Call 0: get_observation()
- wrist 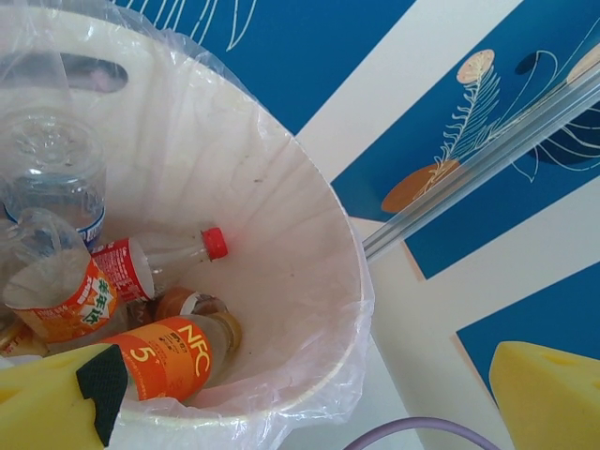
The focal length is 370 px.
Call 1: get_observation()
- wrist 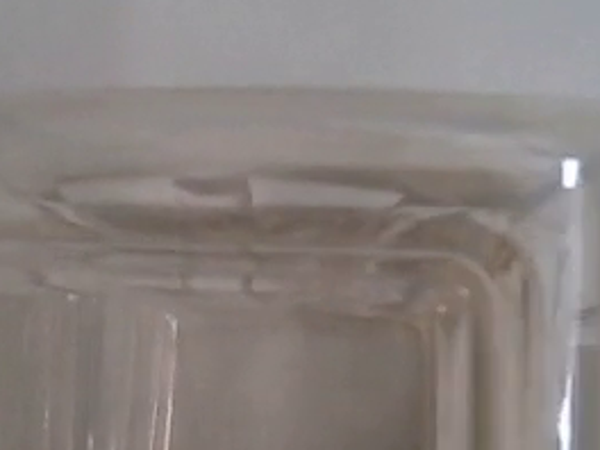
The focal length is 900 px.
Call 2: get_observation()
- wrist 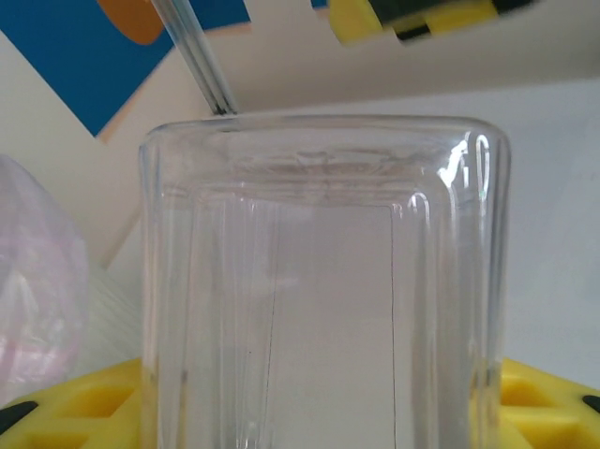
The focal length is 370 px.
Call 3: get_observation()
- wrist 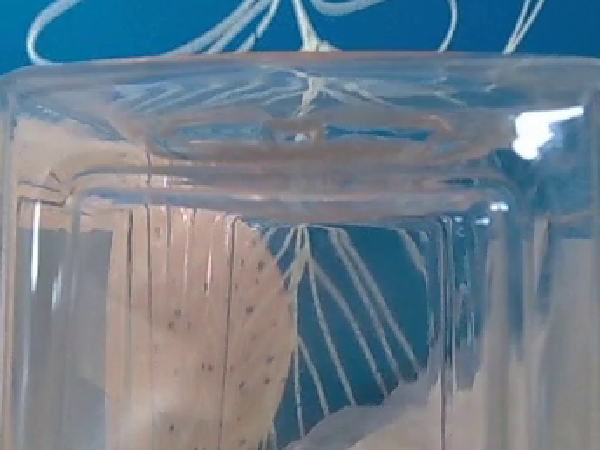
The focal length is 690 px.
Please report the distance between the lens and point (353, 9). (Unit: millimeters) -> 224
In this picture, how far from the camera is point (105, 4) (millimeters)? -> 199
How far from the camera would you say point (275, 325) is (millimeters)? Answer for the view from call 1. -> 98
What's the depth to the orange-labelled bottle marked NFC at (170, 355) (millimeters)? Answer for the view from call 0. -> 225
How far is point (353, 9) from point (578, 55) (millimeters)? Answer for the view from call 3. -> 91
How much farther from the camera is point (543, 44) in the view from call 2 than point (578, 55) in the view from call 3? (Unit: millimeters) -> 273
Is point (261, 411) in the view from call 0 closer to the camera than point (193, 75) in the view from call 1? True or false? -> False.
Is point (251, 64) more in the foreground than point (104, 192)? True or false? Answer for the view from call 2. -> False.
